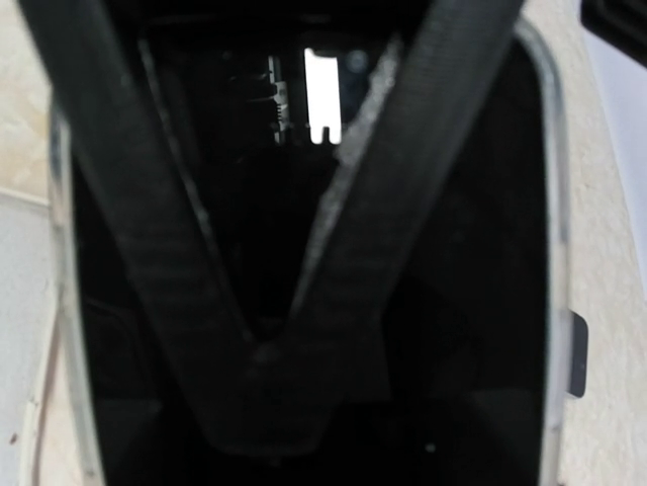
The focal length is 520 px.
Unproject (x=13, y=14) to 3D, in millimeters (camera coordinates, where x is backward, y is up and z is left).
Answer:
(-215, 110, 147)

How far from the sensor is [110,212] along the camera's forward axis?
2.30 inches

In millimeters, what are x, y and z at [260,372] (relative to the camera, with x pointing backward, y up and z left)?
(-65, -16, 7)

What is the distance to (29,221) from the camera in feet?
0.667

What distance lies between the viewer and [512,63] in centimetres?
6.6

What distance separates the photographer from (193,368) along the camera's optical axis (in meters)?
0.065

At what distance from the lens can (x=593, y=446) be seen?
0.399 meters

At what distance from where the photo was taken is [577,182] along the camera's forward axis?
0.474 meters

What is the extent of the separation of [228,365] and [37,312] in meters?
0.170

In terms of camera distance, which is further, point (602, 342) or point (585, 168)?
point (585, 168)

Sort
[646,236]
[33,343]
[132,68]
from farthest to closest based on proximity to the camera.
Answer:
[646,236] > [33,343] > [132,68]

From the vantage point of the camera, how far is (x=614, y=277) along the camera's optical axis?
18.84 inches

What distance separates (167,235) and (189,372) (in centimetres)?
1.8

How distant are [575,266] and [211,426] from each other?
444mm

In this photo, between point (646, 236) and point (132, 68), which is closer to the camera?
point (132, 68)

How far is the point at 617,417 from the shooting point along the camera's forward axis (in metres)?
0.430

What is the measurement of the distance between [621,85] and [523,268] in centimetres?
63.6

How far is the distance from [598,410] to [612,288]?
0.127 m

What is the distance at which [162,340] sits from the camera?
64 millimetres

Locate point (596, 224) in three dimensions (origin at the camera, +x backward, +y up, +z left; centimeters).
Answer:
(-48.0, 1.9, -27.9)

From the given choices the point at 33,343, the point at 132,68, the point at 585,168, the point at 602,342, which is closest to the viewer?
the point at 132,68
